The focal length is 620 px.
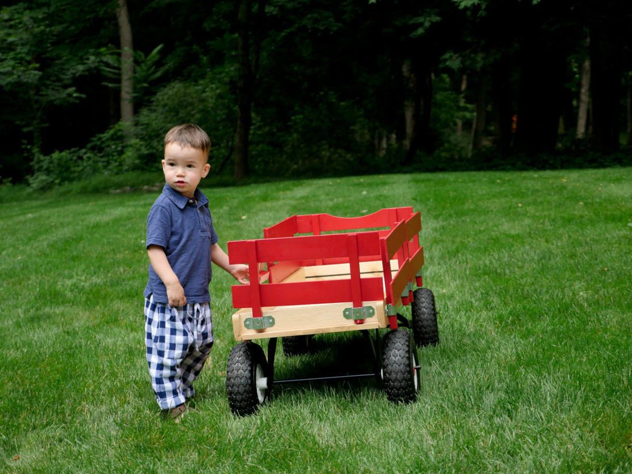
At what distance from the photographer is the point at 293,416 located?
3.14m

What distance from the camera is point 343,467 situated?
2.58 metres

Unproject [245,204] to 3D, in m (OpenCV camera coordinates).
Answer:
(-1.47, -0.66, 12.77)

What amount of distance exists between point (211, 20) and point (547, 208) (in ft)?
54.8

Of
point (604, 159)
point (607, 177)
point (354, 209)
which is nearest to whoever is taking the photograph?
point (354, 209)

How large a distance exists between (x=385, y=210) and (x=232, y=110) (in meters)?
19.6

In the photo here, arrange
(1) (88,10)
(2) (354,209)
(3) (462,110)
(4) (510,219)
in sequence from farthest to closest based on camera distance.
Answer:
(3) (462,110)
(1) (88,10)
(2) (354,209)
(4) (510,219)

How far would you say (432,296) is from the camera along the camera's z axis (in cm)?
422

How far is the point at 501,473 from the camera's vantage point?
2.43 m

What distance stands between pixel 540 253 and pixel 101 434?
15.9ft

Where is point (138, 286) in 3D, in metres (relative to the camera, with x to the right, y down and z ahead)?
(-1.92, 0.53, 6.68)

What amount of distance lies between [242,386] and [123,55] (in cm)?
2519

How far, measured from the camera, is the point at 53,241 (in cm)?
984

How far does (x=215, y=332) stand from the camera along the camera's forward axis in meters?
4.89

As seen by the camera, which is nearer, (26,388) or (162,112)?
(26,388)

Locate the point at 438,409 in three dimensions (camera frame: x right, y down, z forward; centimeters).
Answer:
(60, 85, 306)

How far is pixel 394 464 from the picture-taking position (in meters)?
2.55

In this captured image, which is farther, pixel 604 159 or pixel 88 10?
pixel 88 10

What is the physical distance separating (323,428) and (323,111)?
22.6m

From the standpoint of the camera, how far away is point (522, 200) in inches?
411

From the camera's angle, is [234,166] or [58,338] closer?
[58,338]

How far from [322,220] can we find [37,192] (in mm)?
19917

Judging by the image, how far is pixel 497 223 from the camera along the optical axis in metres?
8.56
